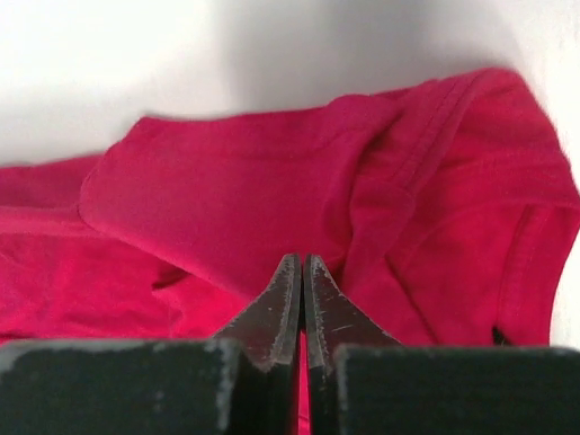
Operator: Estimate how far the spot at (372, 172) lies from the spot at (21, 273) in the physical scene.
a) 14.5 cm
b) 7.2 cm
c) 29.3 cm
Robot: c)
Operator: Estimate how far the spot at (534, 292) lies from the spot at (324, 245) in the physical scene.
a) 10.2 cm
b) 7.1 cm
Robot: a)
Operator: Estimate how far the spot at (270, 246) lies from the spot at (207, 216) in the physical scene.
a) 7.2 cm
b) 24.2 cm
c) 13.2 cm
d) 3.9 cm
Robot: d)
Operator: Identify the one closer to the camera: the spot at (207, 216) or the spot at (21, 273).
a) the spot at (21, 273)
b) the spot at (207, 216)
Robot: b)
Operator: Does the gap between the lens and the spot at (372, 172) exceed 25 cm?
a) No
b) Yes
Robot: a)
